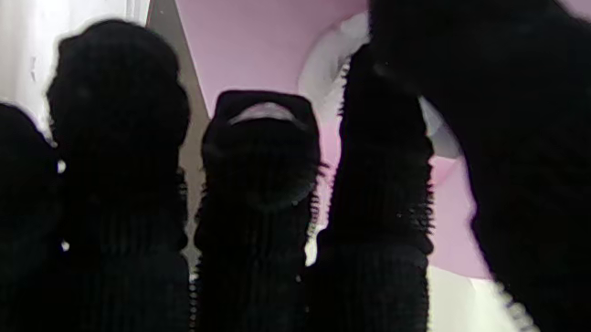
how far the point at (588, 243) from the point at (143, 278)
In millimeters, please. The distance is about 61 millimeters.
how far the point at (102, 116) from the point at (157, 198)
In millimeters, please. The distance is about 17 millimeters.
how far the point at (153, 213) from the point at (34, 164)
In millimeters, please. The distance is about 21 millimeters.
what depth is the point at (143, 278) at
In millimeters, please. Approximately 82 millimeters.
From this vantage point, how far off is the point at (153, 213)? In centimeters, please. Looks like 8.4 centimeters.
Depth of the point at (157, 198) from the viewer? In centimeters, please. It's roughly 8.5 centimeters from the lens.
